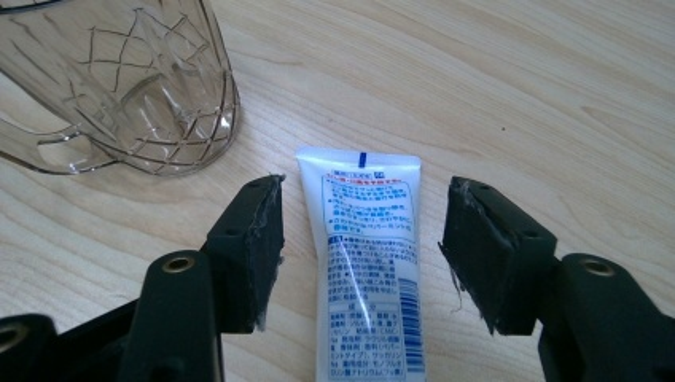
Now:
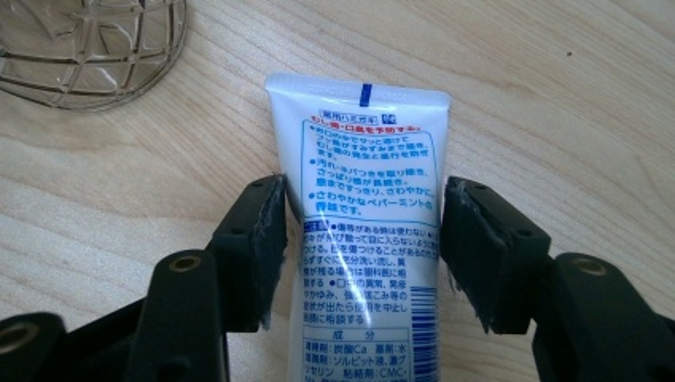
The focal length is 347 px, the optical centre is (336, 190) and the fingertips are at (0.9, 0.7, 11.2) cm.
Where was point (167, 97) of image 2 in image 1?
[226, 166]
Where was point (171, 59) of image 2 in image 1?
[229, 141]
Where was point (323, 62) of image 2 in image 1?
[333, 140]
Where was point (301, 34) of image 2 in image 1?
[317, 122]
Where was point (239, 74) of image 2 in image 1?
[275, 149]
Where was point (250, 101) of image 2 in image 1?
[283, 167]
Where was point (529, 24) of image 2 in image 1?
[473, 110]
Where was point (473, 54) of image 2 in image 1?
[436, 131]
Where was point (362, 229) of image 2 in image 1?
[364, 241]
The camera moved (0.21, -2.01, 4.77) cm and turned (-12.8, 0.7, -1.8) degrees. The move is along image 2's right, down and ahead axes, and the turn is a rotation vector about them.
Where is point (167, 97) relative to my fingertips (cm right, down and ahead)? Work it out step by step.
Same point in image 1: (226, 166)
Lens distortion: small
With the camera's turn undone = (226, 166) rotated by (12.8, -0.7, 1.8) degrees = (219, 82)
Parallax in x = 219 - 167 = 52 px
Pixels from centre = 219 - 336 = -117 px
Depth = (focal length × move right - pixels from centre × move ahead) / parallax = (347 × 0.21 - (-117) × 4.77) / 52 = (72.87 - (-558.09)) / 52 = 630.96 / 52 = 12.1 cm
Right of the camera = (x - centre x) × depth / focal length = (167 - 336) × 12.1 / 347 = -5.9 cm
Down from the camera = (y - centre y) × depth / focal length = (97 - 190) × 12.1 / 347 = -3.2 cm
From the fingertips = (right, down, depth) - fingertips = (-5.9, -3.2, 12.1) - (0.9, 0.7, 11.2) = (-6.8, -3.9, 0.9) cm
Is that point where the fingertips would close? no
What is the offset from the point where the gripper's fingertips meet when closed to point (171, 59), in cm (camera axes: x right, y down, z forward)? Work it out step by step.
Same point in image 1: (229, 141)
Lens distortion: small
With the camera's turn undone = (229, 141) rotated by (12.8, -0.7, 1.8) degrees = (221, 54)
Parallax in x = 221 - 171 = 50 px
Pixels from centre = 221 - 336 = -115 px
Depth = (focal length × move right - pixels from centre × move ahead) / parallax = (347 × 0.21 - (-115) × 4.77) / 50 = (72.87 - (-548.55)) / 50 = 621.42 / 50 = 12.4 cm
Right of the camera = (x - centre x) × depth / focal length = (171 - 336) × 12.4 / 347 = -5.9 cm
Down from the camera = (y - centre y) × depth / focal length = (59 - 190) × 12.4 / 347 = -4.7 cm
From the fingertips = (right, down, depth) - fingertips = (-5.9, -4.7, 12.4) - (0.9, 0.7, 11.2) = (-6.8, -5.4, 1.2) cm
Is that point where the fingertips would close? no
